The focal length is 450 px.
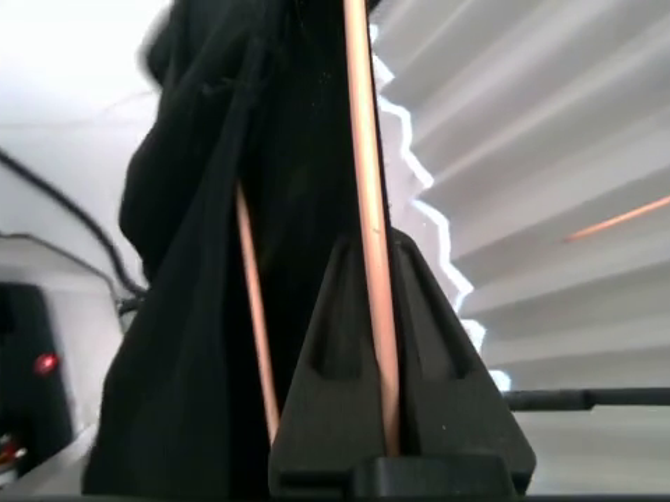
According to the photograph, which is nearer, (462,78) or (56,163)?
(56,163)

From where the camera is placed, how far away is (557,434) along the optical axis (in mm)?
1272

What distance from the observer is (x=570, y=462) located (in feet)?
4.110

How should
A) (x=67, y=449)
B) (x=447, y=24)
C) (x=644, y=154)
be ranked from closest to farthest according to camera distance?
(x=67, y=449) → (x=644, y=154) → (x=447, y=24)

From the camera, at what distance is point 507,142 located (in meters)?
1.238

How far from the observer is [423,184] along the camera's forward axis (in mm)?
1519

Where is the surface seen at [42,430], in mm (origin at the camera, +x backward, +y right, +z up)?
(-697, -458, -281)

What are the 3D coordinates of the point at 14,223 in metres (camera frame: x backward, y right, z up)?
(-0.945, -0.678, 0.058)

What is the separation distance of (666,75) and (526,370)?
0.820m

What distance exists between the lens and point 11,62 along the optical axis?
1.026m

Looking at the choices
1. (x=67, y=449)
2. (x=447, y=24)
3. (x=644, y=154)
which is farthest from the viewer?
(x=447, y=24)

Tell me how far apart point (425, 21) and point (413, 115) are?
0.283m

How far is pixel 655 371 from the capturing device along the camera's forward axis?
1.034 metres

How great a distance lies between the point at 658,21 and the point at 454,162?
613 mm

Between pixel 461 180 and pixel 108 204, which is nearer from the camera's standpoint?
pixel 108 204

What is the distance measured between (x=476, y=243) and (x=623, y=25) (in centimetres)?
66.0

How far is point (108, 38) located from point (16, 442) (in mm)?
965

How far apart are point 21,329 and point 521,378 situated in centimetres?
124.6

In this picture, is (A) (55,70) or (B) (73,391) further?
(A) (55,70)

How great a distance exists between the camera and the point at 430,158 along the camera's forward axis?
148.6 centimetres

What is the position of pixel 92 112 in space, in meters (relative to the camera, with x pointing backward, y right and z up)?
(-1.082, -0.585, 0.336)

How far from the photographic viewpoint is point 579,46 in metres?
1.031

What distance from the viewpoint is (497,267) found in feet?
4.474
